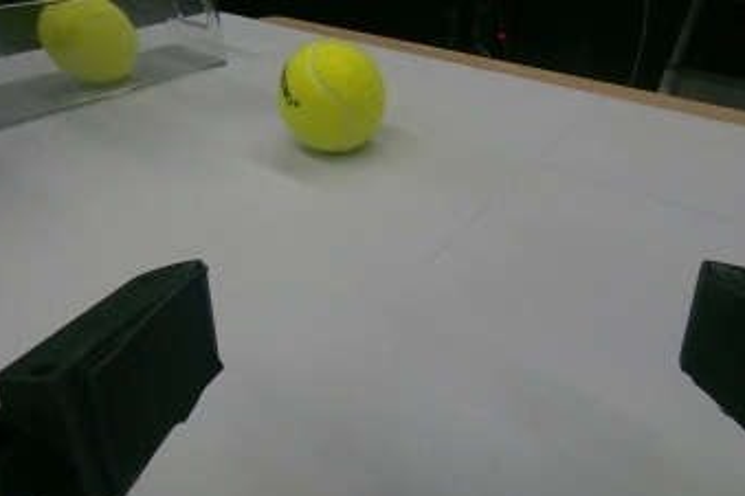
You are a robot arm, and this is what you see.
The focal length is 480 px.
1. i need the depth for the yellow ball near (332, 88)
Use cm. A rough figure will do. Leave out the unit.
27
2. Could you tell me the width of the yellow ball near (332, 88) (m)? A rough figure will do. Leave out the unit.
0.06
